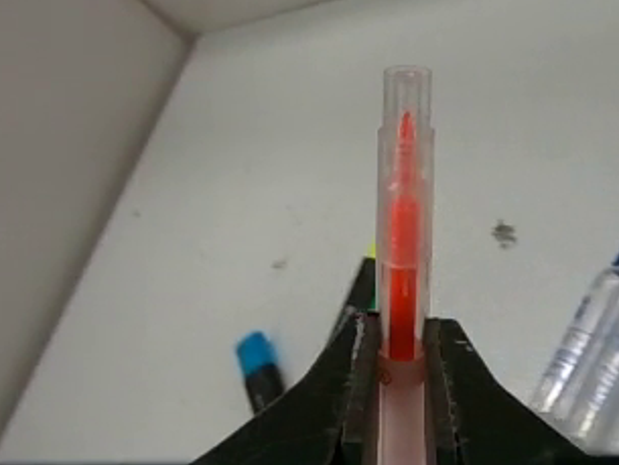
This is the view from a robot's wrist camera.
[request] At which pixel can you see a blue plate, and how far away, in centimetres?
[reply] This photo doesn't show any blue plate.
